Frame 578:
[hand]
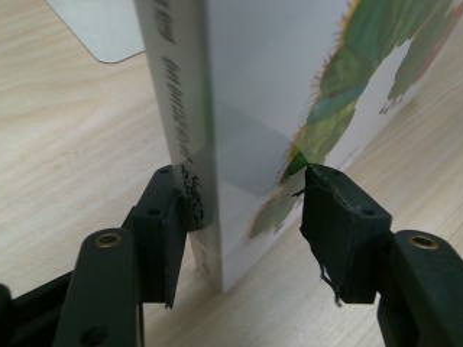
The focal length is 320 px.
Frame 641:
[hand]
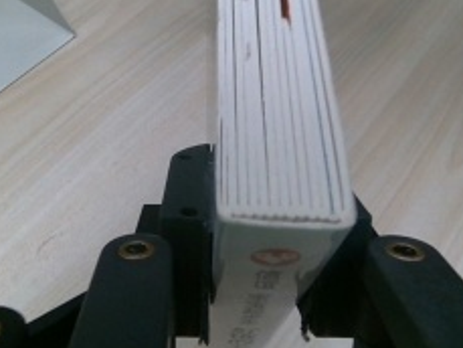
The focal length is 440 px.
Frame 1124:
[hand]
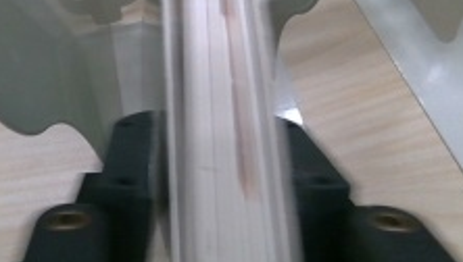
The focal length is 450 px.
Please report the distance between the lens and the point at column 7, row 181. 207 millimetres
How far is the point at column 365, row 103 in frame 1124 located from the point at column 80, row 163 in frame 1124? 142 millimetres
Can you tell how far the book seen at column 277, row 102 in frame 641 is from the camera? 71 millimetres
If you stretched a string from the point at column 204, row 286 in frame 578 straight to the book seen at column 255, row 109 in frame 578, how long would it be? 96 millimetres
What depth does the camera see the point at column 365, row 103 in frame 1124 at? 231 millimetres
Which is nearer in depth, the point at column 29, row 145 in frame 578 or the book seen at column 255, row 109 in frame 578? the book seen at column 255, row 109 in frame 578
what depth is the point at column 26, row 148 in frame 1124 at 216 millimetres
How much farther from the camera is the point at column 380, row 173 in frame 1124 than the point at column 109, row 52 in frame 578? 38 millimetres
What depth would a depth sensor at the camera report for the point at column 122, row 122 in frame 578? 157 millimetres
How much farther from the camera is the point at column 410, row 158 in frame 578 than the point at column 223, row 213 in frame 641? 124 millimetres
